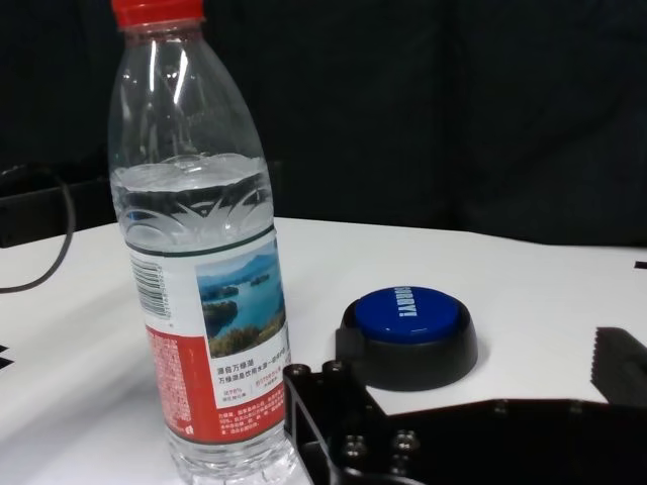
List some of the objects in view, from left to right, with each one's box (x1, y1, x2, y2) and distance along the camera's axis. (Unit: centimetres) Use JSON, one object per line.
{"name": "clear plastic water bottle", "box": [108, 0, 295, 485], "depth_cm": 22.5}
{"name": "blue push button", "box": [355, 287, 459, 344], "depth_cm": 37.0}

